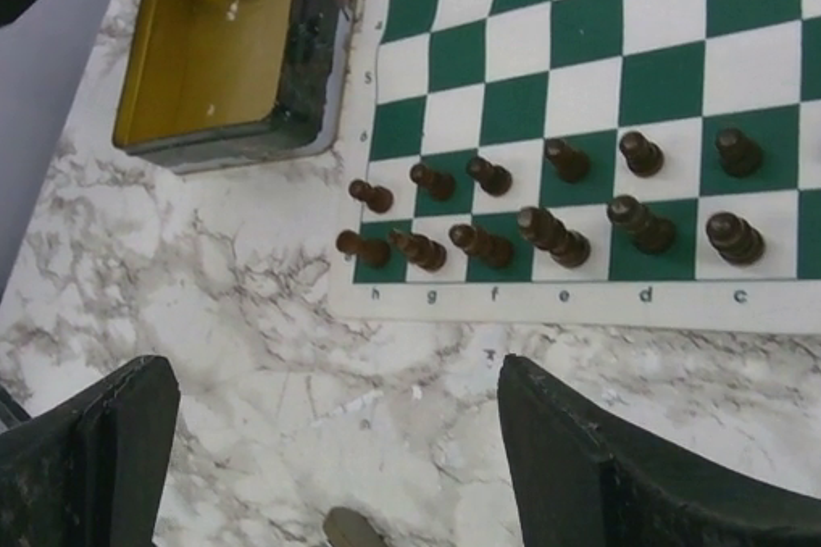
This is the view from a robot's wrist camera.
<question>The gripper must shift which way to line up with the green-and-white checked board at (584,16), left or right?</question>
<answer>Right.</answer>
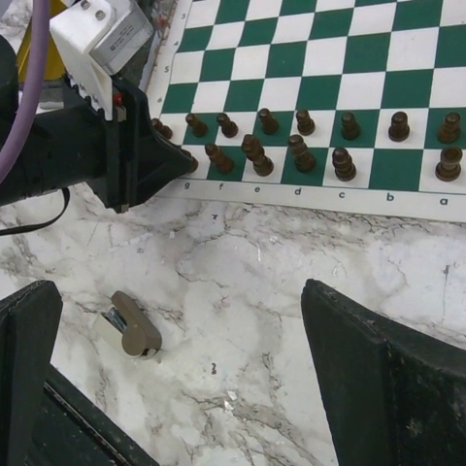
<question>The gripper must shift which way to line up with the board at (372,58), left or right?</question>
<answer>Right.</answer>
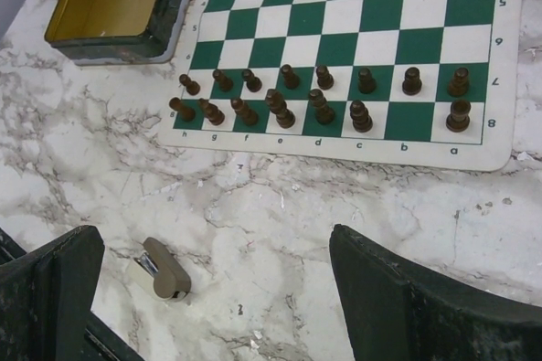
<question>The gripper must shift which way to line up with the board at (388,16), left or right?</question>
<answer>Right.</answer>
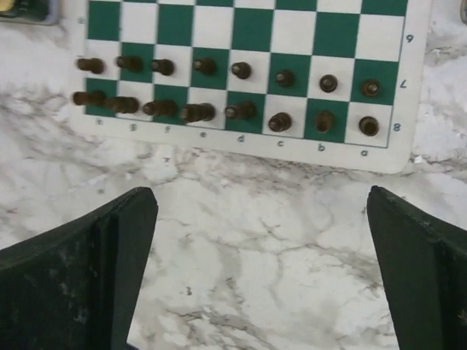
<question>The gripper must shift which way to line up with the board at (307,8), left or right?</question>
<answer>Right.</answer>
